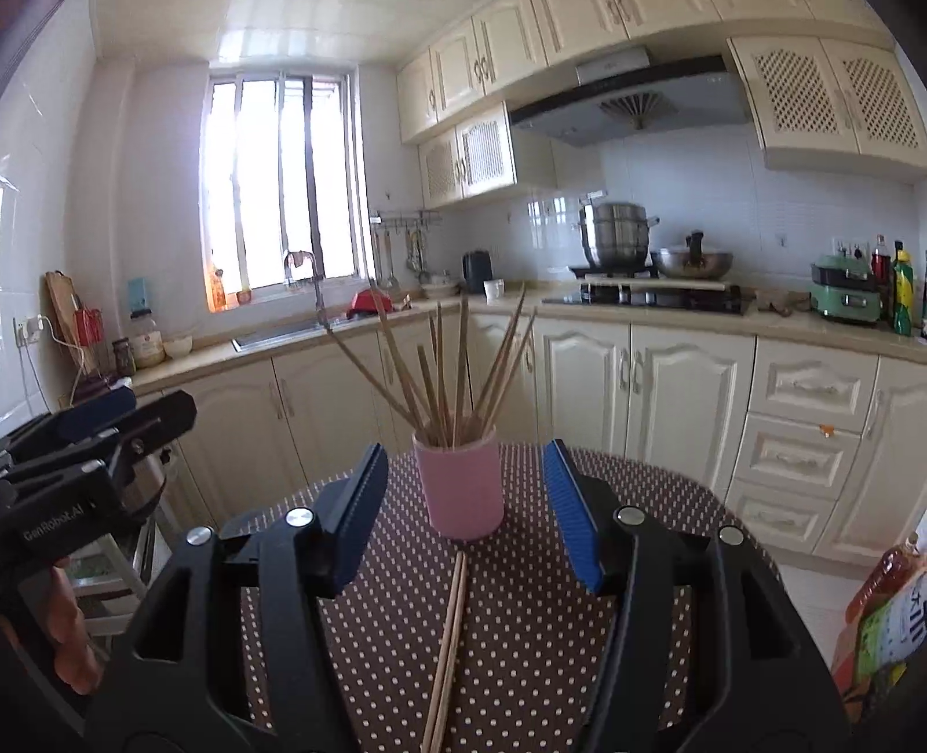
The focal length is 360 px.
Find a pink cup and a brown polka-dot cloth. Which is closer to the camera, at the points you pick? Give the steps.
Pink cup: pixel (462, 479), depth ~ 30.6 cm
Brown polka-dot cloth: pixel (532, 636), depth ~ 20.6 cm
Comparison: 20.6 < 30.6
Closer: brown polka-dot cloth
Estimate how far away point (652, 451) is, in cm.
105.2
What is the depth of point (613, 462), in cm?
42.1
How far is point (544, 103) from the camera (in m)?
1.07
